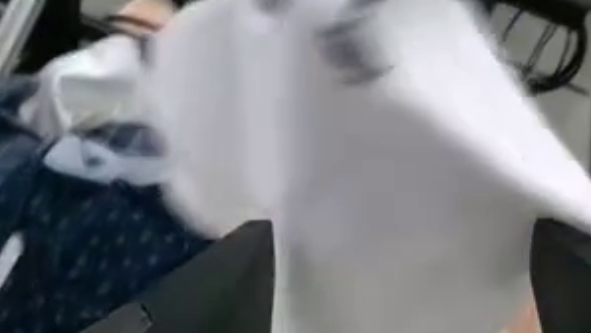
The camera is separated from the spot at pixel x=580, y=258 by 9cm.
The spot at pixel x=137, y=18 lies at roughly 71cm from the camera.
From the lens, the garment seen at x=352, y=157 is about 10cm away.
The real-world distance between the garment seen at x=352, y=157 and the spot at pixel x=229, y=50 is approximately 3cm.
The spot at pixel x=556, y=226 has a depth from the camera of 10cm.
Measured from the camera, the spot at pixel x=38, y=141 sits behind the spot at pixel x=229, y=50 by 37cm.
